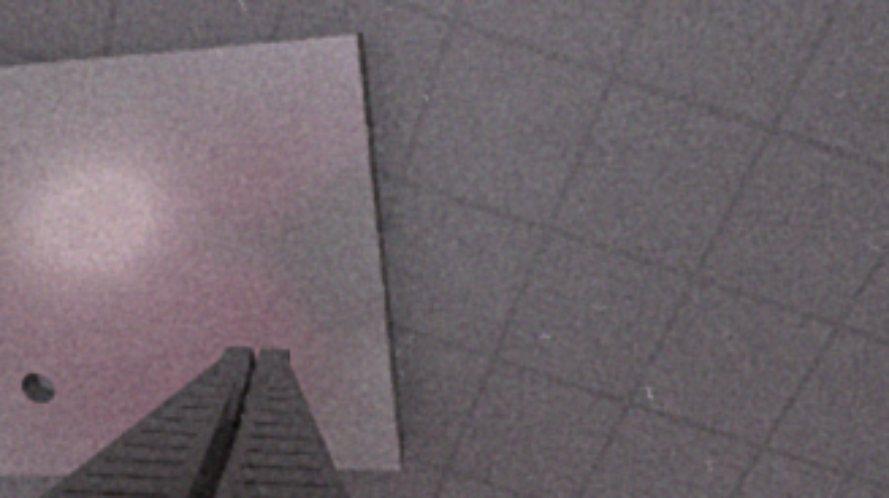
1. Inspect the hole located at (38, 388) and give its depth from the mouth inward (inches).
Approx. 0.3 in.
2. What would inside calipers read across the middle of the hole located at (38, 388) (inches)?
Approx. 0.4 in.
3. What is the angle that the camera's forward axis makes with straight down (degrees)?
Approx. 18°.
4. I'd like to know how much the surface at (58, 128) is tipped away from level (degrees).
Approx. 0°.
